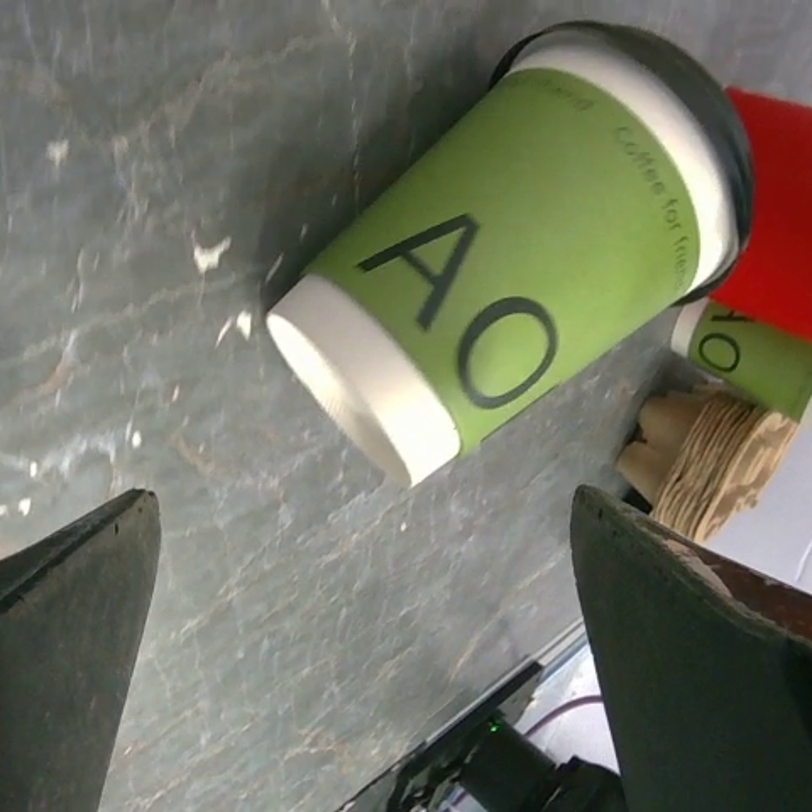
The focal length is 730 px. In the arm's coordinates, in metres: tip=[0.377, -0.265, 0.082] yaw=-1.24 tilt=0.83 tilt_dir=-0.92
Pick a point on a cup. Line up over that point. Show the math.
Cup: pixel (565, 215)
Going straight down, the gripper lands at: (162, 367)
Gap right in the image ≈ 0.072 m
Gap up in the image ≈ 0.038 m
Image right, in the arm's axes = (cos(yaw), sin(yaw)) = (cos(-1.24), sin(-1.24)) = (0.325, -0.946)
Image up, in the arm's axes = (-sin(yaw), cos(yaw)) = (0.946, 0.325)
Move = gap right * image right + gap up * image up = 0.072 * (0.325, -0.946) + 0.038 * (0.946, 0.325) = (0.059, -0.056) m
Target = tip + move = (0.377, -0.265) + (0.059, -0.056) = (0.436, -0.321) m
Length of the move = sqrt(0.059^2 + (-0.056)^2) = 0.081 m
Lined up before moving (within 0.02 m)? 0.081 >= 0.02, so no
